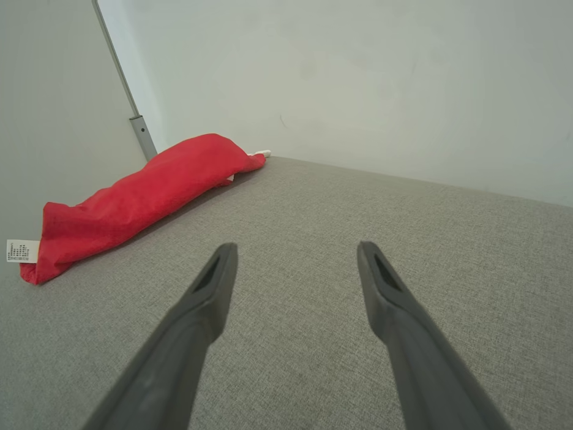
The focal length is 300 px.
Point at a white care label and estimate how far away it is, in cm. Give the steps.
Pixel: (21, 248)
Endpoints: (7, 250), (38, 252)
Apparent span = sqrt((38 - 7)**2 + (252 - 250)**2) = 31 px
Physical span ~ 3.1 cm
Depth = focal length * physical span / apparent span = 300 * 3.1 / 31 = 30.0 cm
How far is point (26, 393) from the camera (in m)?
0.209
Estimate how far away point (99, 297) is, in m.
0.276
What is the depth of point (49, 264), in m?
0.313
